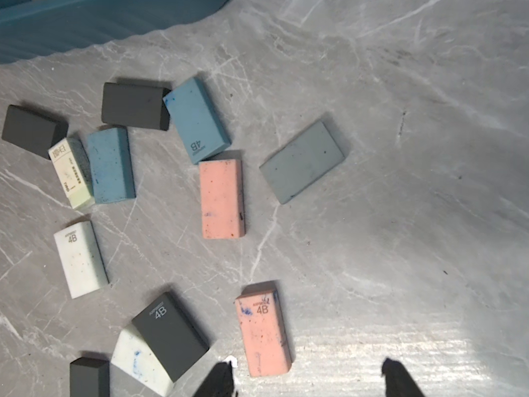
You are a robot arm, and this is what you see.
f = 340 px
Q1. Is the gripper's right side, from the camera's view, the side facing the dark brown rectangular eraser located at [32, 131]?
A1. No

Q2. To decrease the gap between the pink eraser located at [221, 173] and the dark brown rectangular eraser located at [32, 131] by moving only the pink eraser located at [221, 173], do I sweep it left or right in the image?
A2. Left

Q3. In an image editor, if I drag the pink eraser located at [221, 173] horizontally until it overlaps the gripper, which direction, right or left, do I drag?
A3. Right

